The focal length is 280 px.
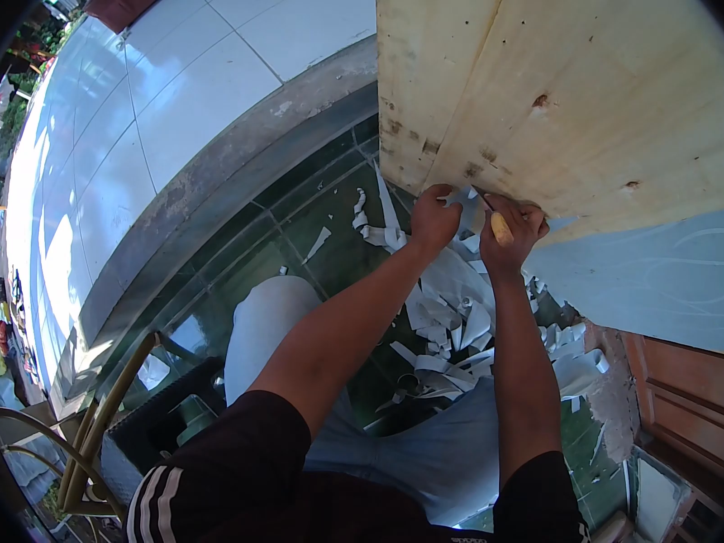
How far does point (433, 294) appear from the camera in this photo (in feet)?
2.29

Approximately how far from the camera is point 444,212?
42.6 cm

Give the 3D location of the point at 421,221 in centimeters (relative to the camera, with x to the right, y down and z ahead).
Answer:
(9.1, -7.7, 42.1)

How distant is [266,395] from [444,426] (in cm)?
32.9

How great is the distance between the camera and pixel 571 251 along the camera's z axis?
1.327 ft

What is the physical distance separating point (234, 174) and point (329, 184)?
283mm

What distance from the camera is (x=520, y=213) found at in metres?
0.38

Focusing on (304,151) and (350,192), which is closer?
(304,151)

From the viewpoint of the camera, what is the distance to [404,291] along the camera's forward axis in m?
0.39

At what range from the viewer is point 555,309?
2.283 ft

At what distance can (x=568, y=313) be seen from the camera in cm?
69.1

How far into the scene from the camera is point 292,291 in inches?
16.38

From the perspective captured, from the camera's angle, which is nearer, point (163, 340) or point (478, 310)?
point (478, 310)

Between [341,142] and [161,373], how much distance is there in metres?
0.97

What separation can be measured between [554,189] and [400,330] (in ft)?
1.71

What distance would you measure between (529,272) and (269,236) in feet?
2.40

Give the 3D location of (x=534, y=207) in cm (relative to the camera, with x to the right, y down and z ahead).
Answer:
(26.5, -9.9, 36.4)

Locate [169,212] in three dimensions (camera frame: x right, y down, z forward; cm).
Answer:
(-44.8, -13.7, 52.3)

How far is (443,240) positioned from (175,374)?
95.4 centimetres

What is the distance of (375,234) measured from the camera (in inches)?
27.94
